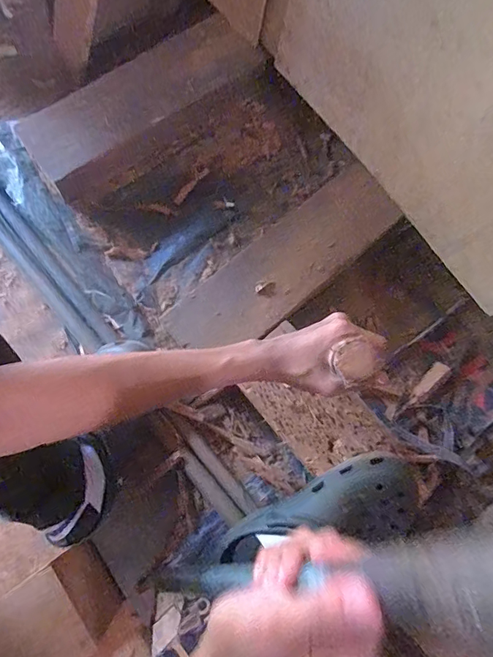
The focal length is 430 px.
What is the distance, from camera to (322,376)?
0.43 m

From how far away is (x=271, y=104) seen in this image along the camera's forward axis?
75.0cm

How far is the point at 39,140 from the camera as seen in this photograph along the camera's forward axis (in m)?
0.66

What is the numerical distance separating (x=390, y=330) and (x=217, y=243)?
318 millimetres

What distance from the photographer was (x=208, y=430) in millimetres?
636

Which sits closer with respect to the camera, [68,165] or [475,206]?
[475,206]

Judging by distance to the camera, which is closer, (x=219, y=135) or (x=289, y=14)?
(x=289, y=14)

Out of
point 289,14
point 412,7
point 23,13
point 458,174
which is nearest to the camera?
point 412,7

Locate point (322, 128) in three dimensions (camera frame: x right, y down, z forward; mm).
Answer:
(135, -354, 760)

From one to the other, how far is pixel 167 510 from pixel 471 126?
625 millimetres

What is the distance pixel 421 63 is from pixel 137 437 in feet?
1.94

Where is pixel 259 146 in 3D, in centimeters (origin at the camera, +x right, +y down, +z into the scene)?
(2.2, -31.6, 74.9)

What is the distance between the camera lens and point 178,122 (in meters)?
0.70

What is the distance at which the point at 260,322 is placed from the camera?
24.68 inches

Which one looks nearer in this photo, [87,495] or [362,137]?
[87,495]

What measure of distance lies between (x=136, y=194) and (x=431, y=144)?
17.83 inches

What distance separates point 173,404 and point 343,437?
23.9 cm

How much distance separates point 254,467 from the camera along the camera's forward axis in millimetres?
633

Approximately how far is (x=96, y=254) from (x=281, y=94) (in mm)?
417

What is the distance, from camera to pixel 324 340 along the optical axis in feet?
1.39

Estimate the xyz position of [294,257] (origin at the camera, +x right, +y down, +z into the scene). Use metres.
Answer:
(0.072, -0.107, 0.644)

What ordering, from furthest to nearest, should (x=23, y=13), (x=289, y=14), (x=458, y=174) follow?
(x=23, y=13) > (x=289, y=14) > (x=458, y=174)

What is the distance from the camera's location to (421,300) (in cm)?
71.1
